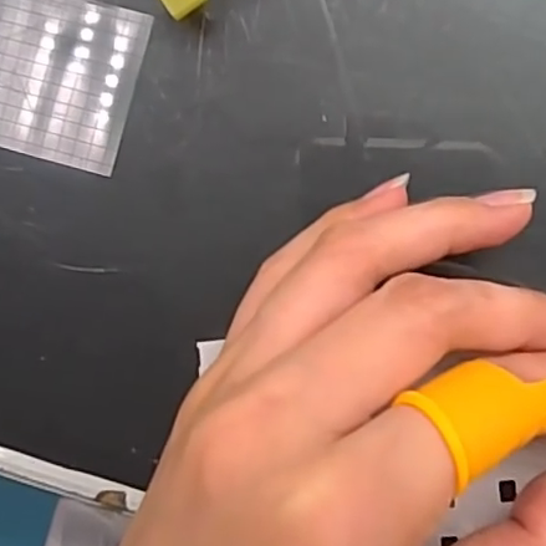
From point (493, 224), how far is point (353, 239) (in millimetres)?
33

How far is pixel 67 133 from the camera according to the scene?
242.9 cm

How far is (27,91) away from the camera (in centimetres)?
236.5

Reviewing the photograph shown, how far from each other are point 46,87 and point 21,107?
0.365 feet

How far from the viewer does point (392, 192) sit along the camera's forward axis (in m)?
0.157

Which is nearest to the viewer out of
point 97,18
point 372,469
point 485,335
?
point 372,469

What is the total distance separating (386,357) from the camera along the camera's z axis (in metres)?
0.130

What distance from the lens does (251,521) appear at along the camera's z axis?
118 mm

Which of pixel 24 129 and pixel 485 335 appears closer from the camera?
pixel 485 335

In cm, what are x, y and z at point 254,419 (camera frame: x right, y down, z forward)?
(-0.3, 2.5, 12.5)

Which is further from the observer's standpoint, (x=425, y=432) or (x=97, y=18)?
(x=97, y=18)

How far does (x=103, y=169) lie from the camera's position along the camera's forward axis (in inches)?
95.32

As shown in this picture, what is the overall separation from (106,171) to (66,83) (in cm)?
33.9

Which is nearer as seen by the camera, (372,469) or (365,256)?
(372,469)

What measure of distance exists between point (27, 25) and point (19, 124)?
0.356 metres

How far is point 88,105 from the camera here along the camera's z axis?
2.414 meters

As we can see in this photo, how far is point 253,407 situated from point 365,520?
26mm

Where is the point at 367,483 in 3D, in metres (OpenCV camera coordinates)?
(0.015, 0.033, 0.117)

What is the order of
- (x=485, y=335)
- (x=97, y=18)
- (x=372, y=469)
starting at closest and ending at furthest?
(x=372, y=469) < (x=485, y=335) < (x=97, y=18)

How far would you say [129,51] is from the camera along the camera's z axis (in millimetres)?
2285

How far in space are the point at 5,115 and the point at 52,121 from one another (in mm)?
158

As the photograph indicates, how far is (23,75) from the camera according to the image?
2320mm

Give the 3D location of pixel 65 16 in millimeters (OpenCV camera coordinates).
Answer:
(-725, -890, 2314)
